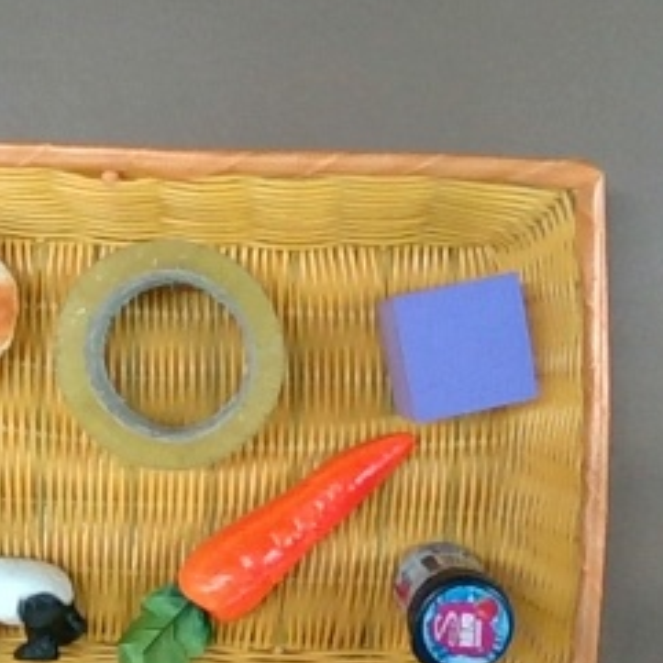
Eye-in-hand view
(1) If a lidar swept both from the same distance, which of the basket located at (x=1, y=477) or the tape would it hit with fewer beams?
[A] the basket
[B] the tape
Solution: B
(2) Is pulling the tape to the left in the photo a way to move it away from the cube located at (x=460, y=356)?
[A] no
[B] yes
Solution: B
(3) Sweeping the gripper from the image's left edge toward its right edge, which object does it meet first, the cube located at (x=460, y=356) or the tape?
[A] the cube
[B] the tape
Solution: B
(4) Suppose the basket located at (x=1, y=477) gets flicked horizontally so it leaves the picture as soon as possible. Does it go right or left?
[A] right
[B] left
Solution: B
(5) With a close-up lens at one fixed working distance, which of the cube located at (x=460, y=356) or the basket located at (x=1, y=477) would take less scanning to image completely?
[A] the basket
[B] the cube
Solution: B
